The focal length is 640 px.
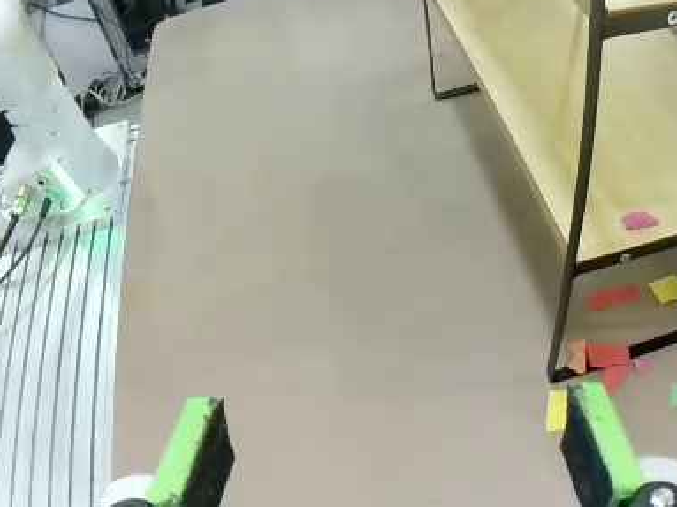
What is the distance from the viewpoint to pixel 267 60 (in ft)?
2.906

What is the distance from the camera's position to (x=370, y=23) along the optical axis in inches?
35.31

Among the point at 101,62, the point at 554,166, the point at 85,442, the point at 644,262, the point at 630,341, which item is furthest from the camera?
the point at 101,62

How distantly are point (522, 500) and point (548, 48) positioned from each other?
386mm

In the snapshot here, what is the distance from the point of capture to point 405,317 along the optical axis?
0.582 meters

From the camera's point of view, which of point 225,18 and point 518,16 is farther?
point 225,18

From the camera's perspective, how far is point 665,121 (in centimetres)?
45.0

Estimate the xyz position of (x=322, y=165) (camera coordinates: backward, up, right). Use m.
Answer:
(-0.728, 0.101, -0.018)

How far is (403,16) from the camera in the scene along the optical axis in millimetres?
893

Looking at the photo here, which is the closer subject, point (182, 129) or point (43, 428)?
point (43, 428)

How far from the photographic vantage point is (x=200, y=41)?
0.957 metres

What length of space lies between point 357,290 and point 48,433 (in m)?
0.447

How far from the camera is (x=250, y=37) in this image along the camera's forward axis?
0.936m

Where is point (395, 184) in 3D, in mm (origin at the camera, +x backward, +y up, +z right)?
(-687, 74, 61)

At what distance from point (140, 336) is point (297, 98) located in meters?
0.376

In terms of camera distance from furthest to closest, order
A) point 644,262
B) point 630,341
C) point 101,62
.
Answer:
point 101,62, point 644,262, point 630,341

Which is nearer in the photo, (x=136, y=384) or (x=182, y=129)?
(x=136, y=384)

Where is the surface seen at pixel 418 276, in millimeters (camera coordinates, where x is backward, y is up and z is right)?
(-606, -22, 76)

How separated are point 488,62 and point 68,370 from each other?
64.0cm

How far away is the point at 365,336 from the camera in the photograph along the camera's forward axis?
22.68 inches

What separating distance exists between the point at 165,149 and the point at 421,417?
0.494m

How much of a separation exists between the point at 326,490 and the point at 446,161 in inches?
14.86

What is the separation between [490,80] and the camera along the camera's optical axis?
516 millimetres
